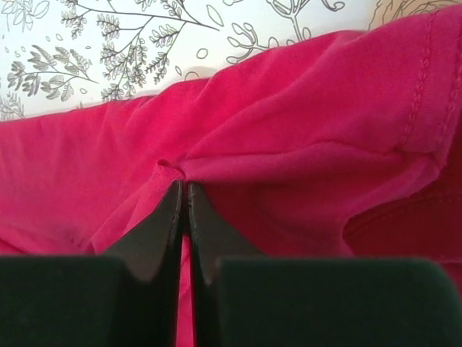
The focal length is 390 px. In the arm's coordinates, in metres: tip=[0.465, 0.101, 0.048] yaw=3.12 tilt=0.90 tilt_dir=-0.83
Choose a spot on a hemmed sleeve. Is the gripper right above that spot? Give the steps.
Hemmed sleeve: pixel (289, 123)
Where the gripper would land: (231, 167)
Gap right in the image ≈ 0.033 m
Gap up in the image ≈ 0.028 m
Image right, in the arm's axes = (cos(yaw), sin(yaw)) = (cos(3.12), sin(3.12)) = (-1.000, 0.022)
Image up, in the arm's axes = (-sin(yaw), cos(yaw)) = (-0.022, -1.000)
Move = gap right × image right + gap up × image up = 0.033 × (-1.000, 0.022) + 0.028 × (-0.022, -1.000) = (-0.034, -0.027) m
Goal = tip + move = (0.465, 0.101) + (-0.034, -0.027) = (0.431, 0.074) m
Distance to move = √((-0.034)² + (-0.027)²) = 0.043 m
Lined up (within 0.02 m)? 0.043 ≥ 0.02, so no
